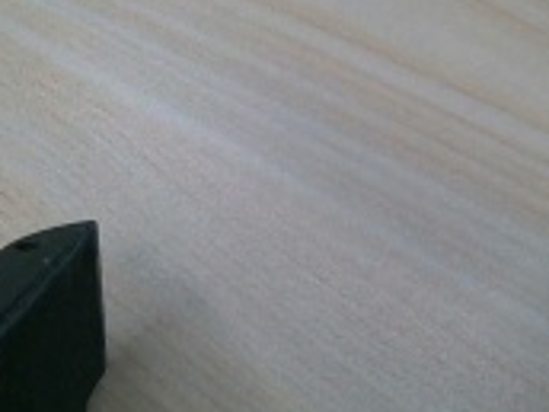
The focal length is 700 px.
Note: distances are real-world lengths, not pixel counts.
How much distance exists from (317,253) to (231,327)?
0.018 meters

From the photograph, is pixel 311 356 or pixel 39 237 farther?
pixel 311 356

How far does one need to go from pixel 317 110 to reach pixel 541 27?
4.8cm

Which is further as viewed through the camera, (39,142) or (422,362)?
(39,142)

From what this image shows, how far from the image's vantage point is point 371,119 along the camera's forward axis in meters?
0.125

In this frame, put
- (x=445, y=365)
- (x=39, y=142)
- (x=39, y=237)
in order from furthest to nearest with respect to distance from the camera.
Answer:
(x=39, y=142) > (x=445, y=365) > (x=39, y=237)

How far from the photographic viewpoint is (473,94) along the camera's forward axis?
0.126 metres

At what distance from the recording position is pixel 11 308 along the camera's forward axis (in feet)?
0.210

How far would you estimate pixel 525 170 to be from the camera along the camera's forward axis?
118 mm

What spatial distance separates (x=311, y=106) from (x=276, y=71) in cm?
1.0

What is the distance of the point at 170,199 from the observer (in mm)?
118

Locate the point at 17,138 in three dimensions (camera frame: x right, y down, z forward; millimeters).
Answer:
(-45, -12, 125)

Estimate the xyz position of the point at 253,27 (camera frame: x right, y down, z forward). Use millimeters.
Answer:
(-4, -35, 136)

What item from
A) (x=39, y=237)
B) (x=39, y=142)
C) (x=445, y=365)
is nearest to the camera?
(x=39, y=237)

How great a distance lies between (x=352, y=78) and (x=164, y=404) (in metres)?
0.067

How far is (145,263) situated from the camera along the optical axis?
11.2 cm

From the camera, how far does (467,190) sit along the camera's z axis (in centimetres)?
11.6

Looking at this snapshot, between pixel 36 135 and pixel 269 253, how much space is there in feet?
0.157

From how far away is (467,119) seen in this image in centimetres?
12.4

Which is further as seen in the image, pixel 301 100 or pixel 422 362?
pixel 301 100

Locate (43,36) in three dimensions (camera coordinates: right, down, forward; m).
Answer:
(-0.045, -0.033, 0.136)

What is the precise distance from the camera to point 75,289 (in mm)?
76

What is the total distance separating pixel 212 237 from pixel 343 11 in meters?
0.055
